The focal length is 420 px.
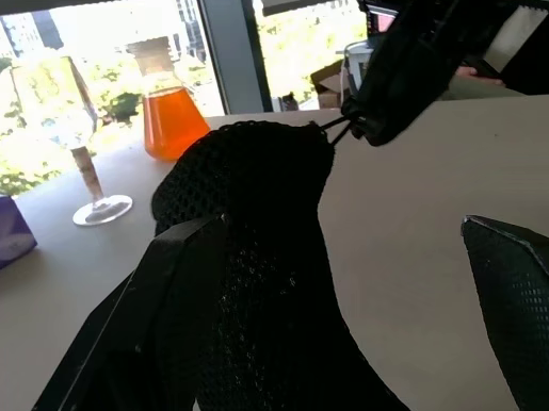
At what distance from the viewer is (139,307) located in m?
0.066

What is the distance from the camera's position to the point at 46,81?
1.338ft

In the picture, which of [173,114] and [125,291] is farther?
[173,114]

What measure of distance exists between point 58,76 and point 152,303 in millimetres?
414

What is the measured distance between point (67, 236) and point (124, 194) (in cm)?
9.4

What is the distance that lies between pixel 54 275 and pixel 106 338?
0.368 metres

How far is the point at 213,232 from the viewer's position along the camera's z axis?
99 millimetres

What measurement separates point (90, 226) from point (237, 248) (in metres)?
0.393

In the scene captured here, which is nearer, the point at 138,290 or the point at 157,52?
the point at 138,290

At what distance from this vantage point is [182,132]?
59.2 centimetres

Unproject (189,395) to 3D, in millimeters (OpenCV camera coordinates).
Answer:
(-15, 34, 76)

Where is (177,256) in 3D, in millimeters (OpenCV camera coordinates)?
(-17, 9, 75)

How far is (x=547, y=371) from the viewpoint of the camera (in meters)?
0.066

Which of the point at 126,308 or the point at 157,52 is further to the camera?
the point at 157,52

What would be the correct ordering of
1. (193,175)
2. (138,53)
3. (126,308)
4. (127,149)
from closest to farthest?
1. (126,308)
2. (193,175)
3. (138,53)
4. (127,149)

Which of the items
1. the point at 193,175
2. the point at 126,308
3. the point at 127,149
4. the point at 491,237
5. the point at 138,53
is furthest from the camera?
the point at 127,149

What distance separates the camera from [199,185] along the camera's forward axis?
13.4cm

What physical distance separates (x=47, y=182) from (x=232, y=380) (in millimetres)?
607

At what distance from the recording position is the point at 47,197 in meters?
0.572

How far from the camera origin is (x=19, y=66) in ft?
1.302

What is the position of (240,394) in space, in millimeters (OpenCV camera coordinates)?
(-10, 55, 123)

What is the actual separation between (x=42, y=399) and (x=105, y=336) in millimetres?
11

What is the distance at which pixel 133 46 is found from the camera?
0.557 m
